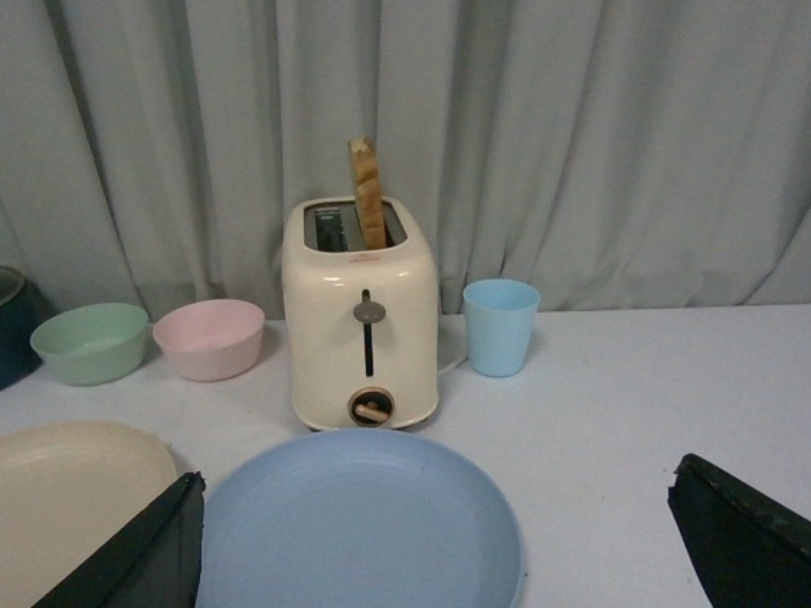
**Question:** whats the distance to the blue plate near x=355, y=558 from the gripper fingers
(A) 12.8 inches
(B) 24.8 inches
**Answer:** (A)

